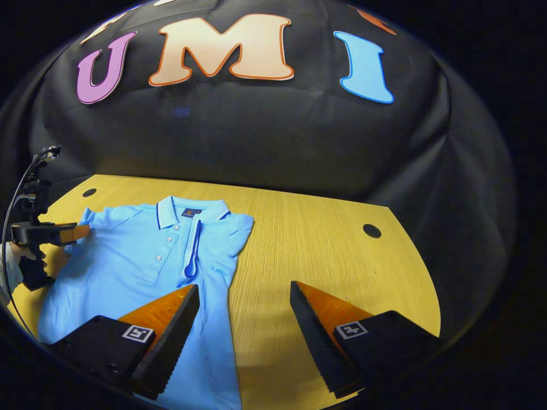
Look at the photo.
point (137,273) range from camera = 8.4 in
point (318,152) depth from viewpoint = 17.6 in
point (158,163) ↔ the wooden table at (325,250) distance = 19.8 in
